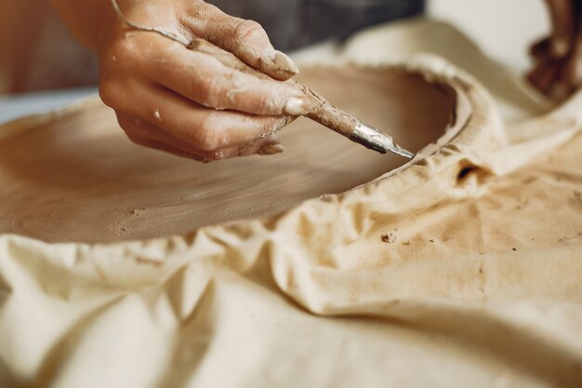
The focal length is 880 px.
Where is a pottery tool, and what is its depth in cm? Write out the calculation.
Pixel: (316, 107)
Opposite edges: (193, 40), (411, 157)
Size in the image = sqrt((411 - 193)^2 + (157 - 40)^2) = 247 px
True size ≈ 12.2 cm
Distance = focal length * true size / size in the image = 880 * 12.2 / 247 = 43.5 cm
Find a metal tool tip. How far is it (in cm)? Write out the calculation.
Pixel: (377, 140)
Opposite edges: (354, 130), (414, 156)
Size in the image = sqrt((414 - 354)^2 + (156 - 130)^2) = 65 px
True size ≈ 3.3 cm
Distance = focal length * true size / size in the image = 880 * 3.3 / 65 = 44.7 cm
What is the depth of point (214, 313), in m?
0.37
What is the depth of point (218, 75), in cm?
39.3
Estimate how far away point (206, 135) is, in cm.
40.3
